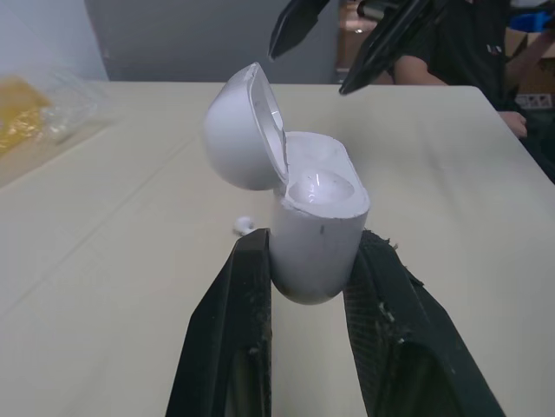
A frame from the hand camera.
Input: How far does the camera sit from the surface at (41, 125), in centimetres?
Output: 43.3 centimeters.
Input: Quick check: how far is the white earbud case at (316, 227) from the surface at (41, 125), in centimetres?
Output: 49.3 centimeters.
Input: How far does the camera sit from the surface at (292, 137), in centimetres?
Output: 8.8 centimeters.
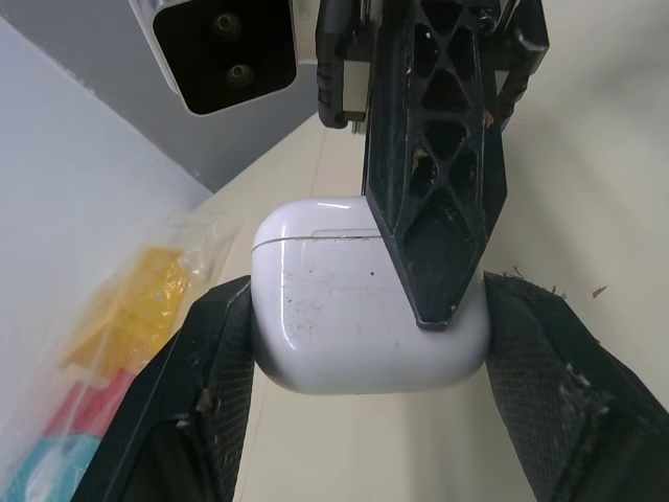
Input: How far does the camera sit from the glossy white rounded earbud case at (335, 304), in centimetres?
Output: 8.3 centimeters.
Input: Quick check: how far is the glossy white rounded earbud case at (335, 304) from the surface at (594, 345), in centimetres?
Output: 4.6 centimeters.
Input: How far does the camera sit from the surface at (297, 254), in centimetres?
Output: 8.8 centimeters.
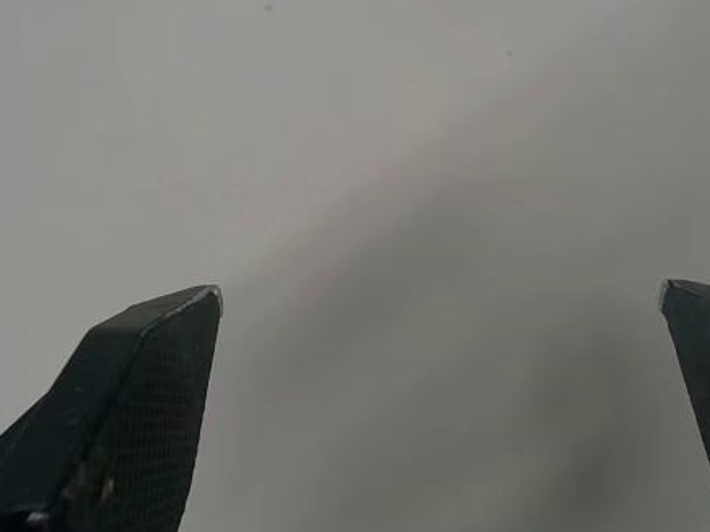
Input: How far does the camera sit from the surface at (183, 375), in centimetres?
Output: 8.5 centimeters.
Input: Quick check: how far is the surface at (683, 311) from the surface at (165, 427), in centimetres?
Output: 7.3 centimeters.
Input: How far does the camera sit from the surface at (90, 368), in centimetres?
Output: 7.0 centimeters.
